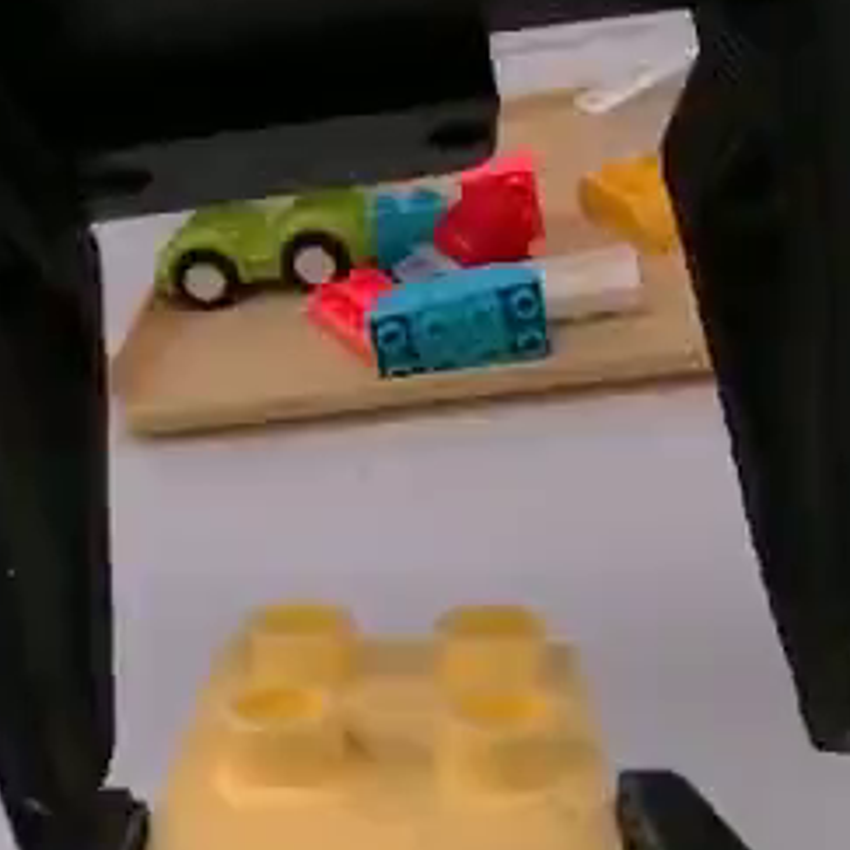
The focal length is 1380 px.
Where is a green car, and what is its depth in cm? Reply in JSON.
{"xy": [302, 243], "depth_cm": 57.1}
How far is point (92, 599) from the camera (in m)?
0.13
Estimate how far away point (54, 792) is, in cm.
11.2
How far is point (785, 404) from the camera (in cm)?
12.6
